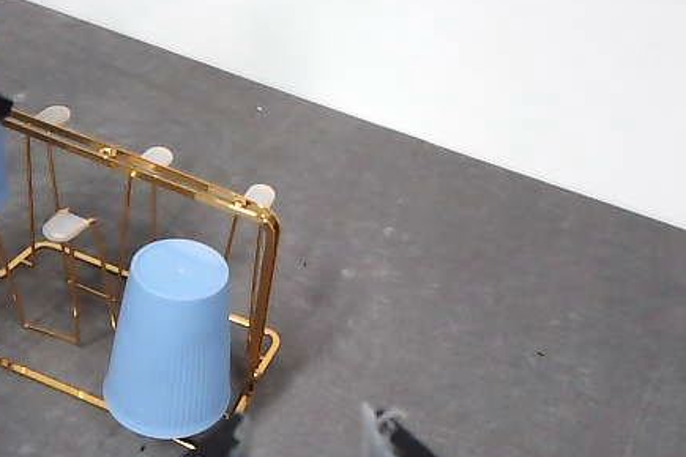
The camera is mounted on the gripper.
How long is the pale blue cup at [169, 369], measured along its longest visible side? 5 inches.
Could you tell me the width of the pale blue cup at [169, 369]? 3 inches.
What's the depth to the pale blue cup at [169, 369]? 16 inches.
